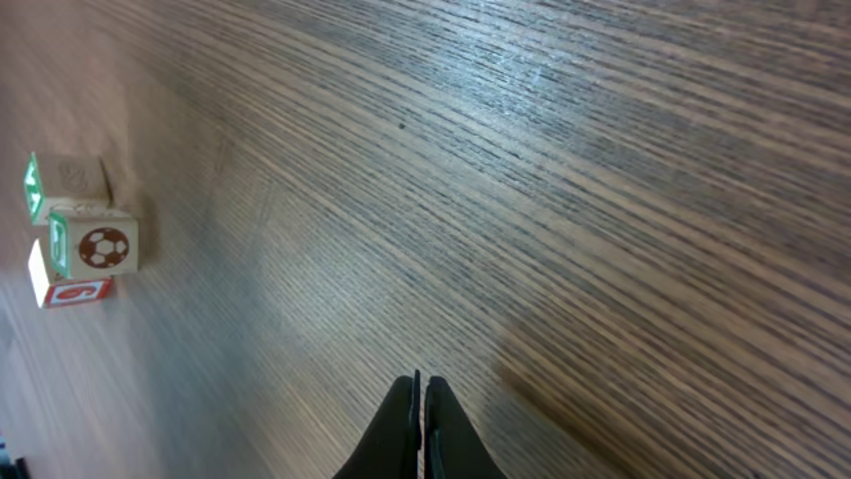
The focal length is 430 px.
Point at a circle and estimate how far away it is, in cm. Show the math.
Pixel: (104, 245)
Endpoints: (104, 228), (104, 268)
Size in the image = 268 - 228 = 40 px
Real size ≈ 2.0 cm
Distance from the camera = focal length × real size / size in the image = 430 × 2.0 / 40 = 21.5 cm
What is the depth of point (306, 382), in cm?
14.9
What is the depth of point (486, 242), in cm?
10.4
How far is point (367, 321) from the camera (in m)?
0.129
